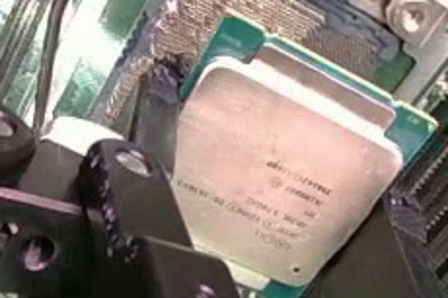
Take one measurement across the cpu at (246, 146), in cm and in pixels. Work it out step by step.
Actual span ≈ 4.2 cm
Edge pixels: (180, 109), (367, 214)
Span in pixels = √((367 − 180)² + (214 − 109)²) = 214 px
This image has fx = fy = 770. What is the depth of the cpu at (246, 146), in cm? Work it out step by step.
Depth = focal length × actual span / span in pixels = 770 × 4.2 / 214 = 15.1 cm
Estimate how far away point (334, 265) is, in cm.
15.6
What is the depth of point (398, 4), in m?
0.158
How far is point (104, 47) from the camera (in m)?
0.168
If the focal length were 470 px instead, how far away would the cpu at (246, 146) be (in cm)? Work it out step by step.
Depth = focal length × actual span / span in pixels = 470 × 4.2 / 214 = 9.2 cm
